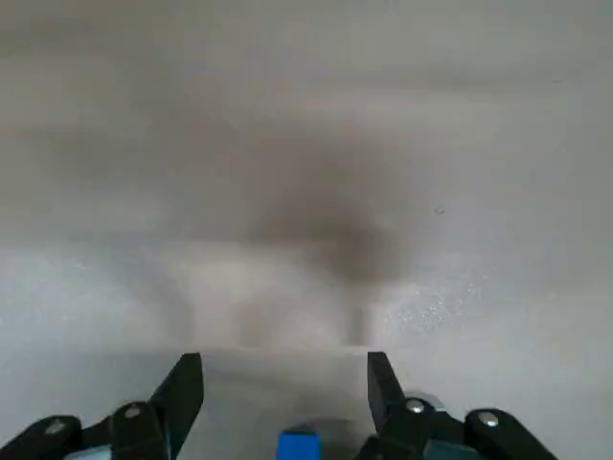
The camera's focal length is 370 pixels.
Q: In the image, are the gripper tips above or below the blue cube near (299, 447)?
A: The gripper tips appear above the blue cube near (299, 447) in the image.
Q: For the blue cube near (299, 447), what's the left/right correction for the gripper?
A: That's 0.005 meters right.
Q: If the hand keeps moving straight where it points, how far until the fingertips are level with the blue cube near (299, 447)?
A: 0.005 meters more.
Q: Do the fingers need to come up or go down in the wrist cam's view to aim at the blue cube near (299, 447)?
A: Direction: down.
